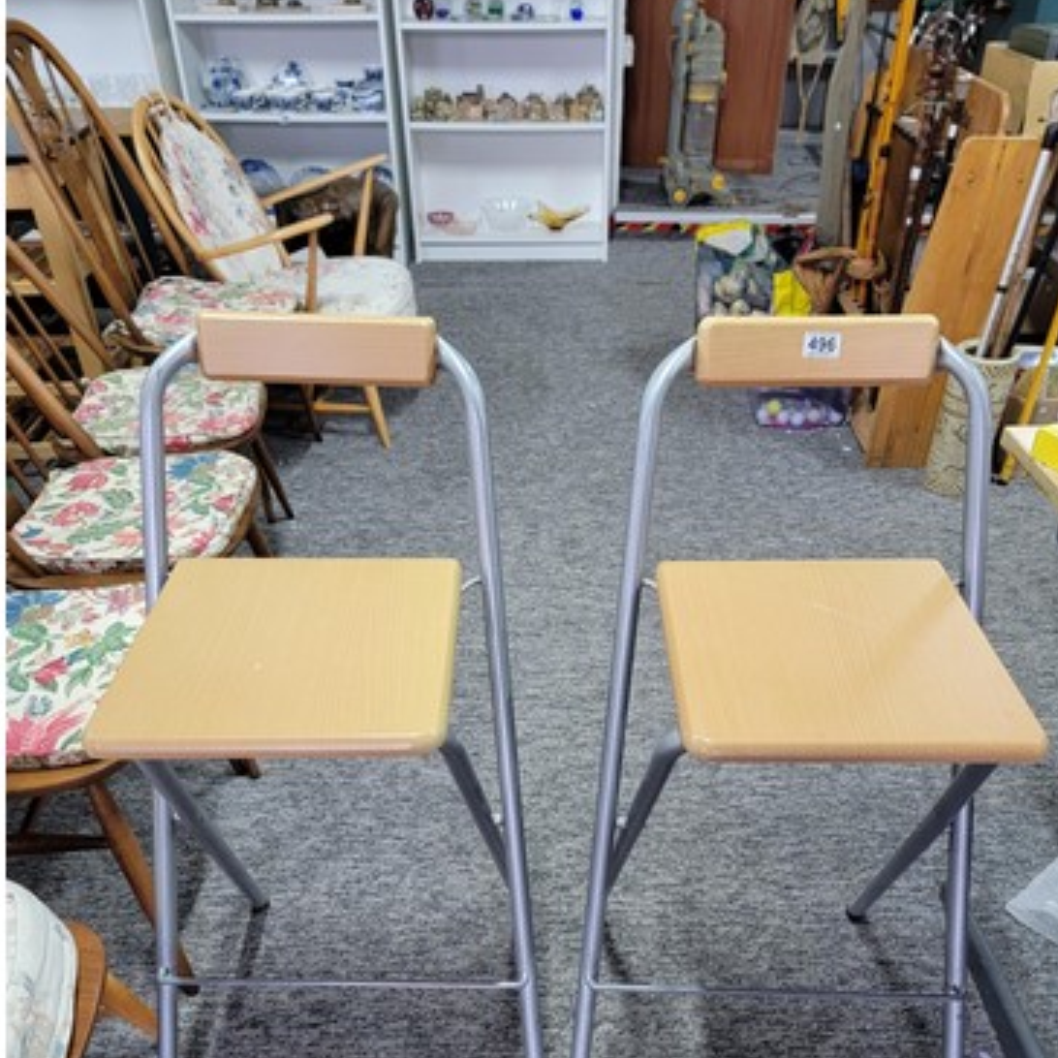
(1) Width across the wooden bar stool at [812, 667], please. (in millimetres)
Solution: About 366 mm
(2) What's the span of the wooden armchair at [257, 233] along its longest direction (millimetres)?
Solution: About 879 mm
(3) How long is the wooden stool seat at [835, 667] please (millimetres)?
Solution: About 324 mm
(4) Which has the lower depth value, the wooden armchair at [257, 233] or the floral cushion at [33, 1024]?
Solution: The floral cushion
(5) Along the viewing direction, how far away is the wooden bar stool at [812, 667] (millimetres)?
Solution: About 1060 mm
